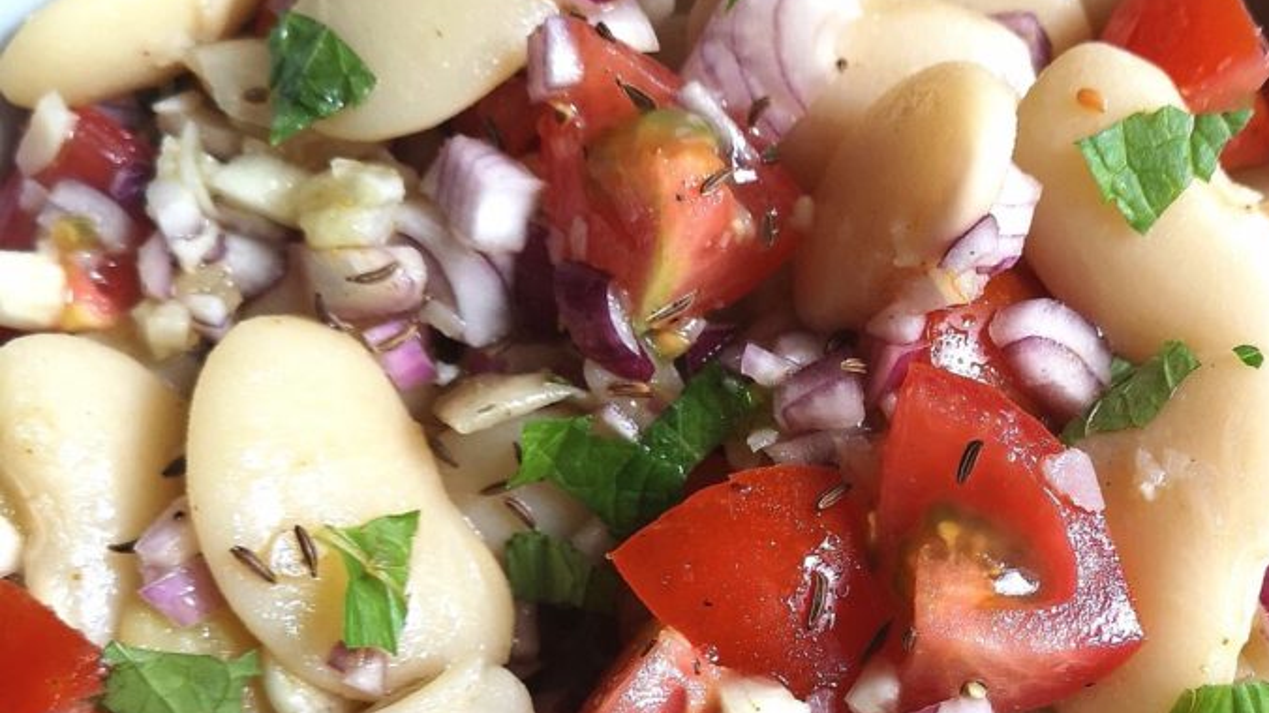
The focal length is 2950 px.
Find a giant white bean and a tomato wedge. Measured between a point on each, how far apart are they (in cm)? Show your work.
Giant white bean: pixel (1191, 543), depth ≈ 24.5 cm
Tomato wedge: pixel (995, 550), depth ≈ 24.4 cm
Gap across the image ≈ 1.6 cm
Depth gap = 24.5 - 24.4 = 0.1 cm
Distance = √(gap across the image² + depth gap²) = √(1.6² + 0.1²) = 1.6 cm
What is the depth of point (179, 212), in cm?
25.6
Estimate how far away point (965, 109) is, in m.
0.241
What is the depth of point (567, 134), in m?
0.254
